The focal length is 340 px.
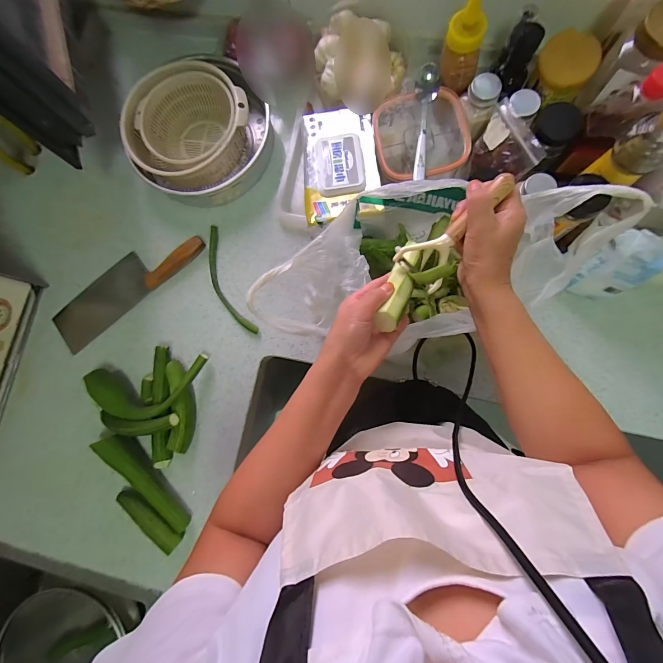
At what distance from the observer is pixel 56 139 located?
1.610ft

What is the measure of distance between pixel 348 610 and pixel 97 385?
0.558m

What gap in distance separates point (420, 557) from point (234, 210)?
0.598 meters

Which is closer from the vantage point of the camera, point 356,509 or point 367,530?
point 367,530

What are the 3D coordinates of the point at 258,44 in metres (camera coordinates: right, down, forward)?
(-0.139, -0.544, 0.644)

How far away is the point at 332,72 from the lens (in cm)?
53.7

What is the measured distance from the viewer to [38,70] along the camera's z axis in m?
0.427

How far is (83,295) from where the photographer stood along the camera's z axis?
64.3cm

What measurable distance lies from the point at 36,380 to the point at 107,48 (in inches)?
25.74

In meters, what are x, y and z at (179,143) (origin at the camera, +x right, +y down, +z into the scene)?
(-0.292, -0.361, 0.653)

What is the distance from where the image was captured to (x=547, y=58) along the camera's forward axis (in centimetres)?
50.3

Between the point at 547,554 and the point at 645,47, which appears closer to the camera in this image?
the point at 547,554

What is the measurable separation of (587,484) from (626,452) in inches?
2.07

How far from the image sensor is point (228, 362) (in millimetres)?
592

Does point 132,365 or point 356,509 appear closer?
point 356,509

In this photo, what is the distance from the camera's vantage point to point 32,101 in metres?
0.440

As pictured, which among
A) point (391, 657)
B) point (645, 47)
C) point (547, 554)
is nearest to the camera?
point (391, 657)

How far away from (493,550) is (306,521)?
0.125 metres

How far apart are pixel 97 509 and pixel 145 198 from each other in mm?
562

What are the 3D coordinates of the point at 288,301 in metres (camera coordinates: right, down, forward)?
(-0.076, -0.052, 0.592)

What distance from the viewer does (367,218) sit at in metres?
0.490

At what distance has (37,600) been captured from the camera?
2.253ft

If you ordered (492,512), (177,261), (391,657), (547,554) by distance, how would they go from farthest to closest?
(177,261), (492,512), (547,554), (391,657)
